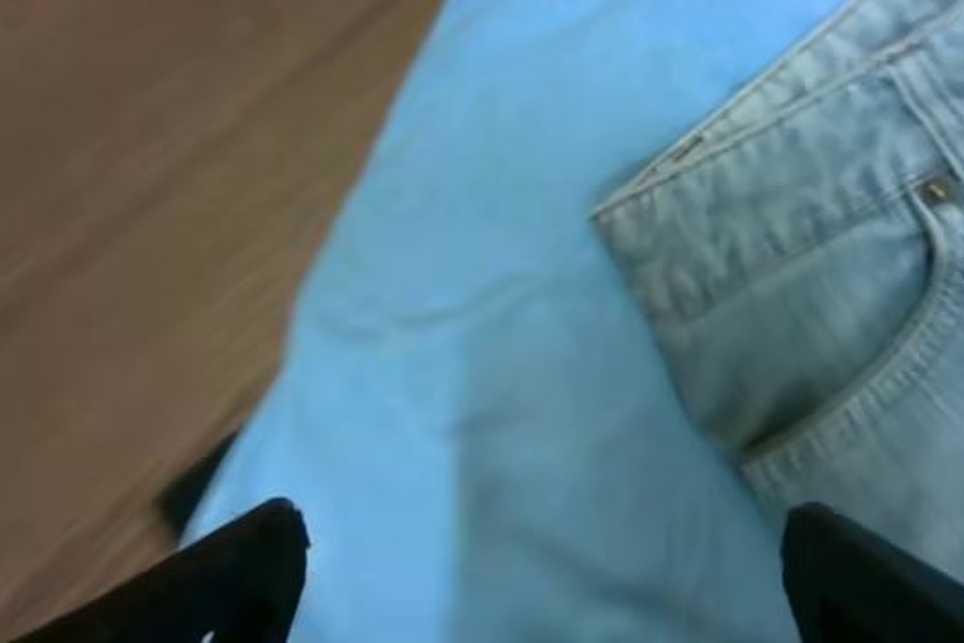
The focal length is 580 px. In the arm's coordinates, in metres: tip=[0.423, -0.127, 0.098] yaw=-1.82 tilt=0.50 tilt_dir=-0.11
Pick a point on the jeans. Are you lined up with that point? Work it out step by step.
Jeans: at (863, 240)
Going straight down, the gripper lands at: (565, 445)
Gap right in the picture ≈ 0.099 m
Gap up in the picture ≈ 0.069 m
Picture right, in the arm's axes = (cos(yaw), sin(yaw)) = (cos(-1.82), sin(-1.82)) = (-0.247, -0.969)
Picture up, in the arm's axes = (-sin(yaw), cos(yaw)) = (0.969, -0.247)
Move = gap right * picture right + gap up * picture up = 0.099 * (-0.247, -0.969) + 0.069 * (0.969, -0.247) = (0.042, -0.113) m
Goal = tip + move = (0.423, -0.127) + (0.042, -0.113) = (0.465, -0.240) m
Length of the move = sqrt(0.042^2 + (-0.113)^2) = 0.121 m
Lined up (within 0.02 m)? 0.121 >= 0.02, so no
